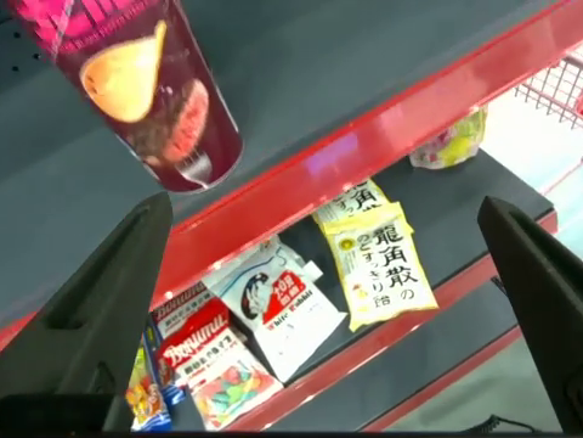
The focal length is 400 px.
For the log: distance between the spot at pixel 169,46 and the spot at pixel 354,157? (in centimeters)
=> Approx. 13.5 cm
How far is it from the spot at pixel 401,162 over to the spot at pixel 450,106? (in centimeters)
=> Approx. 47.1 cm
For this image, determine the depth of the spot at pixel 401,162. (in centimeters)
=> Approx. 74.7 cm
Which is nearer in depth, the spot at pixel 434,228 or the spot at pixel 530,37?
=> The spot at pixel 530,37
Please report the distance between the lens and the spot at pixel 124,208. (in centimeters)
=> Approx. 27.0 cm
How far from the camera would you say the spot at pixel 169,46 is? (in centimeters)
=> Approx. 19.9 cm
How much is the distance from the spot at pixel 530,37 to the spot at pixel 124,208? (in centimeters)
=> Approx. 31.0 cm
